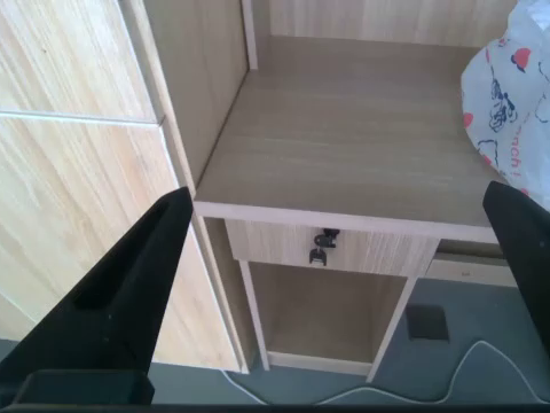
Give me the range from the camera to point (453, 87). Reply in plain English.
61.4 centimeters from the camera.
Give me the range from the camera to point (303, 33). Reply in plain English.
72.3 centimeters from the camera.
Give me the range from the camera to point (155, 116). Reply in plain English.
38.2 centimeters from the camera.
